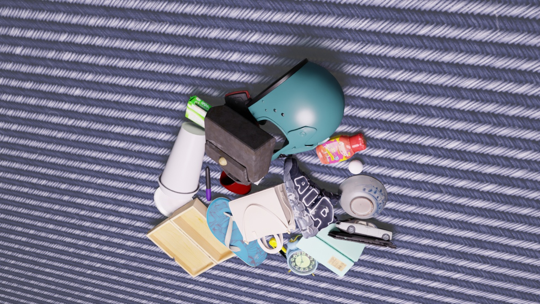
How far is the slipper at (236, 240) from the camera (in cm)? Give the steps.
Edge pixels: (211, 202), (256, 266)
Real size parallel to the image plane ≈ 26.3 cm
Size in pixels = √((256 - 211)² + (266 - 202)²) = 78 px
Focal length ≈ 390 px
Distance from the camera = focal length · real size / size in pixels = 390 · 26.3 / 78 = 131.5 cm
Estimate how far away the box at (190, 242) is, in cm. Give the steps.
Edge pixels: (172, 213), (206, 271)
Real size parallel to the image plane ≈ 23.5 cm
Size in pixels = √((206 - 172)² + (271 - 213)²) = 67 px
Distance from the camera = focal length · real size / size in pixels = 390 · 23.5 / 67 = 136.8 cm
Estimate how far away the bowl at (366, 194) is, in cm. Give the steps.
Edge pixels: (339, 200), (387, 199)
Real size parallel to the image plane ≈ 14.0 cm
Size in pixels = √((387 - 339)² + (200 - 199)²) = 48 px
Distance from the camera = focal length · real size / size in pixels = 390 · 14.0 / 48 = 113.8 cm
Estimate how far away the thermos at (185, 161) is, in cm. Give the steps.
Edge pixels: (201, 127), (174, 191)
Real size parallel to the image plane ≈ 21.4 cm
Size in pixels = √((201 - 174)² + (191 - 127)²) = 69 px
Distance from the camera = focal length · real size / size in pixels = 390 · 21.4 / 69 = 121.0 cm
